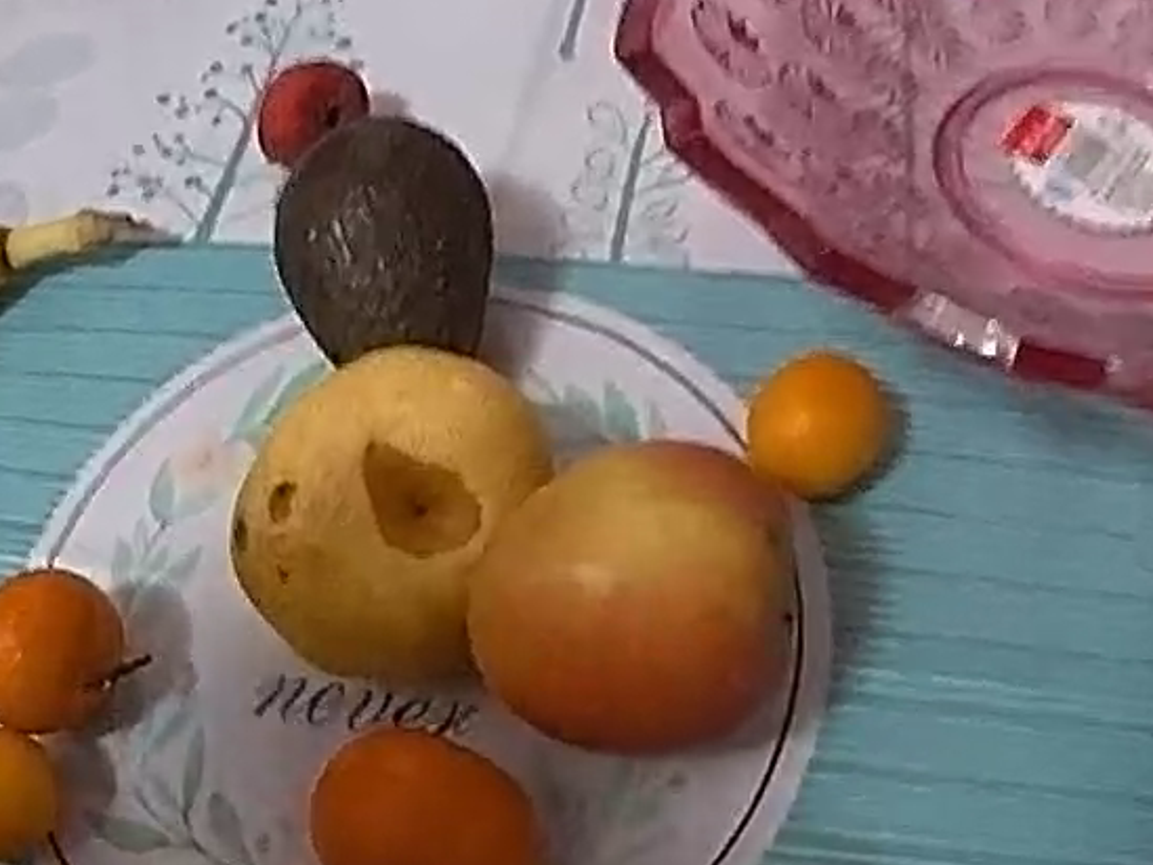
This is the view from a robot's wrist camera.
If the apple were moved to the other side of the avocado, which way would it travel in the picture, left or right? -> left
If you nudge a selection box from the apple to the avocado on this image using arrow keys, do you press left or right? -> left
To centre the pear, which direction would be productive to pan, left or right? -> left
